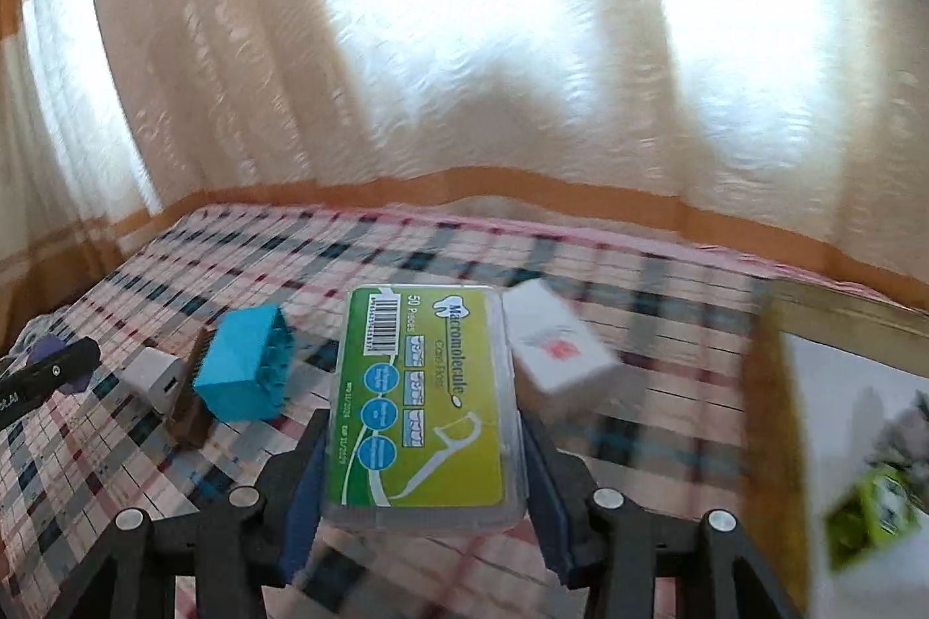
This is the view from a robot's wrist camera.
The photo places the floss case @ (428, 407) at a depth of 10 cm.
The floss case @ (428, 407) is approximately 5 cm in width.
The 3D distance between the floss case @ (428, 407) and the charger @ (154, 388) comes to 20 cm.
